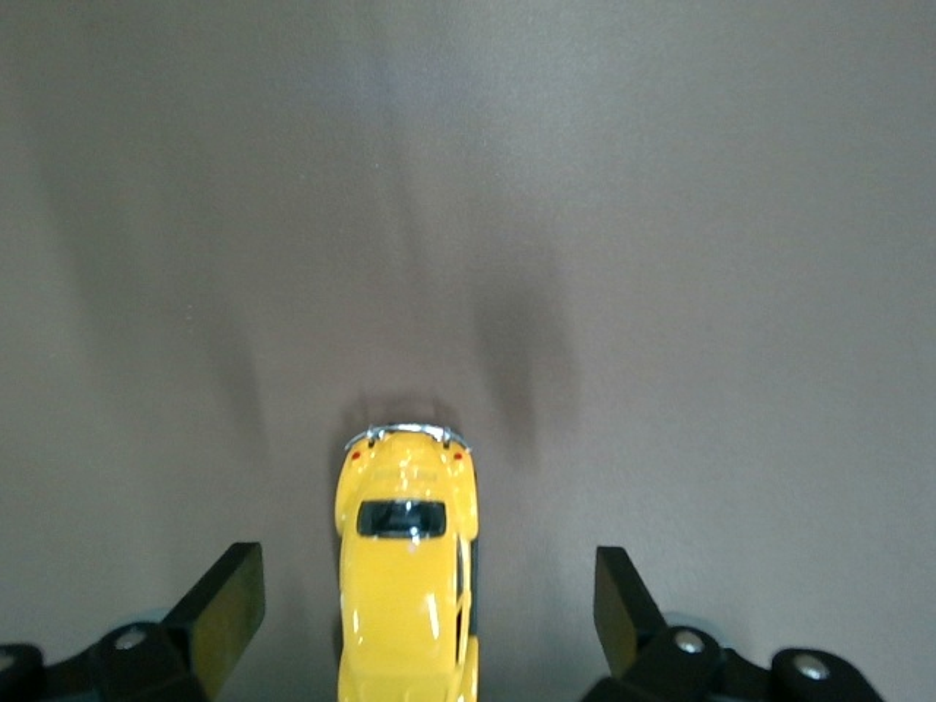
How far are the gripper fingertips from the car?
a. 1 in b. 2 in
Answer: a
